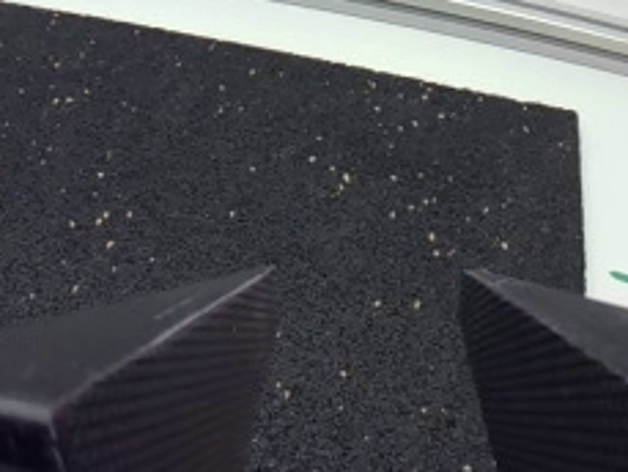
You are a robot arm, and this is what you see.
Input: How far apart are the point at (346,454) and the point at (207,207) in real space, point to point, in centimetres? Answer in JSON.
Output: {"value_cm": 18.3}
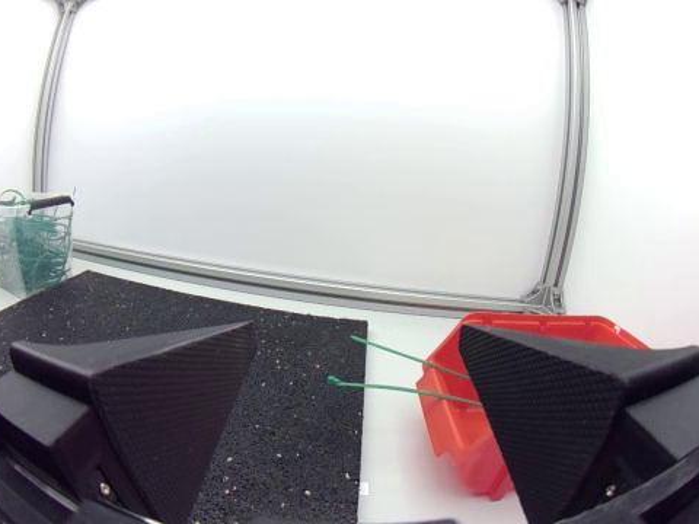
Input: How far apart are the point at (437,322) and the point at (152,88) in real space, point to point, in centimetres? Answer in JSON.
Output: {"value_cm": 78.8}
